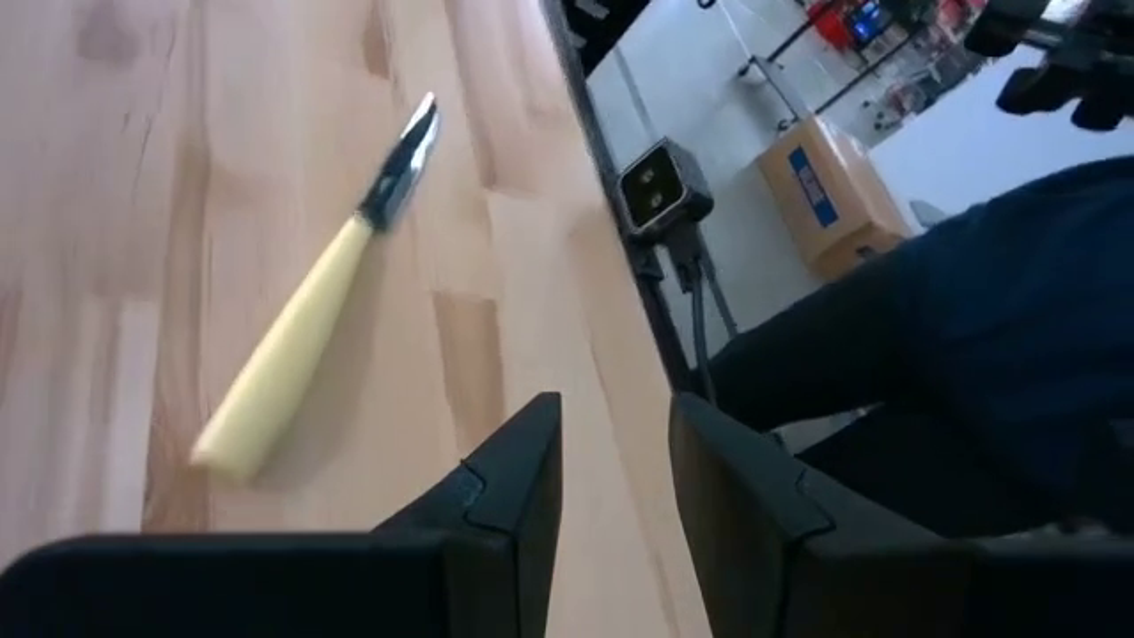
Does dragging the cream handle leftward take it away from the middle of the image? yes
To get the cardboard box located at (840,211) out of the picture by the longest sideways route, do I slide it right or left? left
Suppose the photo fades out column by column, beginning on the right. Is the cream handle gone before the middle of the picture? no
